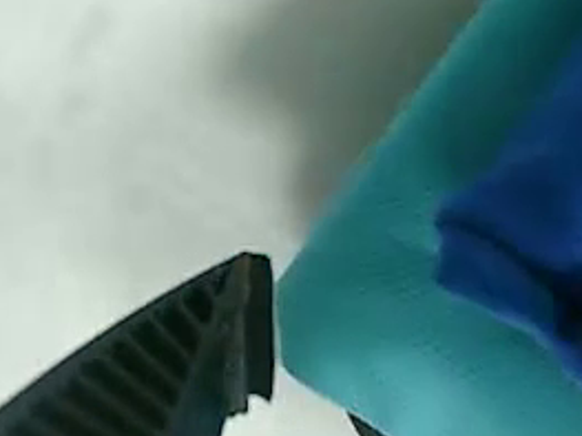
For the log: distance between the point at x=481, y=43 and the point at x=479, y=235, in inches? 1.6 inches
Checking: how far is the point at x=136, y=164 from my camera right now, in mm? 208 millimetres
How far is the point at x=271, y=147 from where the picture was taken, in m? 0.208 metres
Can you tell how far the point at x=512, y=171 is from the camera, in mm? 137 millimetres
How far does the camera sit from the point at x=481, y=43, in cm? 16.1 centimetres
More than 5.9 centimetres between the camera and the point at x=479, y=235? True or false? True
